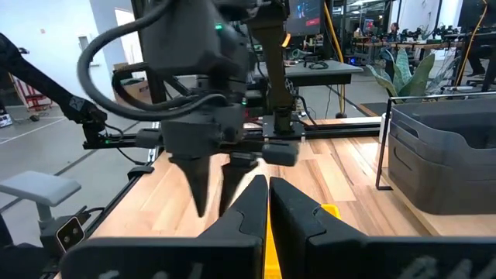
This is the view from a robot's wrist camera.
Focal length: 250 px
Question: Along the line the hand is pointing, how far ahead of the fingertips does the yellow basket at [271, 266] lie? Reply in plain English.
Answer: The forward distance from the fingertips along the gripper's pointing direction to the yellow basket at [271, 266] is 155 millimetres.

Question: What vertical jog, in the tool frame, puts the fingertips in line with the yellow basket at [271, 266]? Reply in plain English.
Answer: In the gripper's own frame, the vertical correction needed to align with the yellow basket at [271, 266] is 214 millimetres down.

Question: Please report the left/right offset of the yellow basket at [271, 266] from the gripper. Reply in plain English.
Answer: The side-to-side move that centers the gripper on the yellow basket at [271, 266] is 21 millimetres right.

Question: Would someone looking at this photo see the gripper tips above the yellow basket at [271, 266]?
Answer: Yes.

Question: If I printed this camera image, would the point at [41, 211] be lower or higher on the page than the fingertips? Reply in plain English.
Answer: In the camera image, the point at [41, 211] appears lower than the fingertips.

